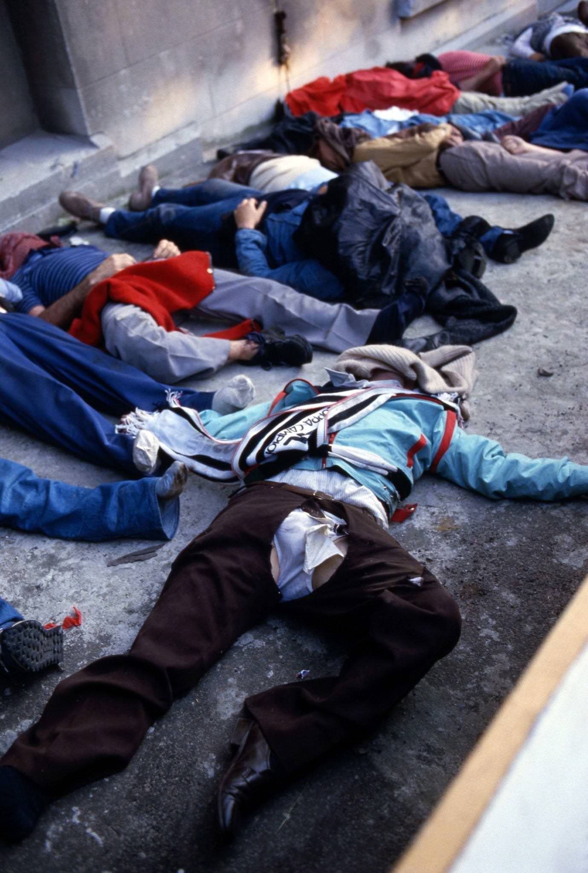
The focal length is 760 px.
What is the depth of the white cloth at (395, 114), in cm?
561.7
